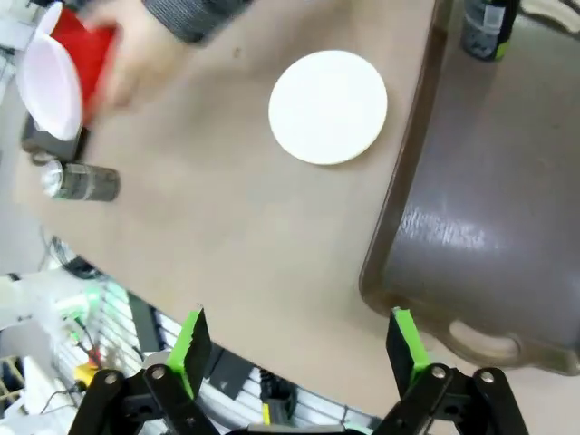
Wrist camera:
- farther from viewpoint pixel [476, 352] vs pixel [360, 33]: Pixel [360, 33]
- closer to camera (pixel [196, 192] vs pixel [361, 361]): Pixel [361, 361]
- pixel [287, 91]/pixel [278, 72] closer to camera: Pixel [287, 91]
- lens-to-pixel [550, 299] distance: 0.255 m
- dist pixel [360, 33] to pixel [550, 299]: 0.353 m
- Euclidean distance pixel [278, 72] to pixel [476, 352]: 0.372 m
